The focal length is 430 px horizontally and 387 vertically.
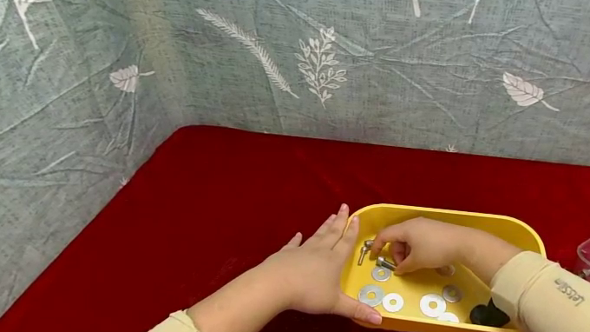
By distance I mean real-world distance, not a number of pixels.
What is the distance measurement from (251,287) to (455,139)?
43.9cm

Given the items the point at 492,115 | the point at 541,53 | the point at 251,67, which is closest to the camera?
the point at 541,53

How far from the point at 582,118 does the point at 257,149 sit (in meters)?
0.532

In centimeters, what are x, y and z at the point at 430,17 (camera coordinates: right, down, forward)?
(17.2, -21.5, 52.9)

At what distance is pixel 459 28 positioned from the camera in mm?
528

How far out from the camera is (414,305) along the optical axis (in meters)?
0.504

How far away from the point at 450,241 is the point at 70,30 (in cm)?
49.6

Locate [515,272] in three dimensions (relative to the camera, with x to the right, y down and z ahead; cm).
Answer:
(21.1, 11.7, 38.5)

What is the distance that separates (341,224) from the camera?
526 millimetres

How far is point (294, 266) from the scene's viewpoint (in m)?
0.442

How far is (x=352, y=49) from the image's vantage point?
59.8 cm

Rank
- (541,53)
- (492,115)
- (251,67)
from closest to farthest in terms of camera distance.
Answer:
(541,53) < (492,115) < (251,67)

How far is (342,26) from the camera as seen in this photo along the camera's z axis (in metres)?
0.576

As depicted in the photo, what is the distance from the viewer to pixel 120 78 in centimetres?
65.3

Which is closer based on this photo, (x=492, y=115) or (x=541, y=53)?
(x=541, y=53)

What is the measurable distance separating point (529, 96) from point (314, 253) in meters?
0.398

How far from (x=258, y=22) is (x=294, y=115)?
0.178 metres

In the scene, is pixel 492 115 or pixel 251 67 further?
pixel 251 67

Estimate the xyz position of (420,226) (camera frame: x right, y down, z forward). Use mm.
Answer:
(148, 82, 501)

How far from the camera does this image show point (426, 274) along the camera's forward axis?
0.536m

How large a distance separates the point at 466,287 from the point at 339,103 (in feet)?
1.173

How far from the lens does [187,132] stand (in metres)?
0.812
